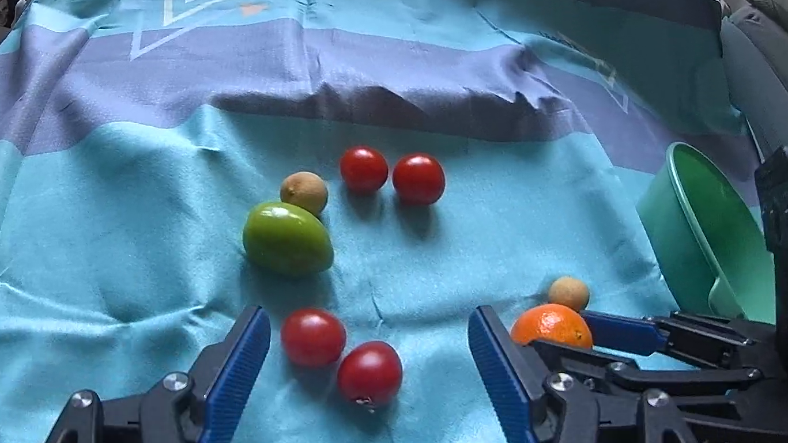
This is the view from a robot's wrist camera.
> After a quarter turn to the right, which edge would the orange at <550, 321> be closer to, the bottom or top?
Bottom.
> Sweeping a vertical line from the image's left edge toward its right, would it reach the green fruit at <284, 238> before the orange at <550, 321>?
Yes.
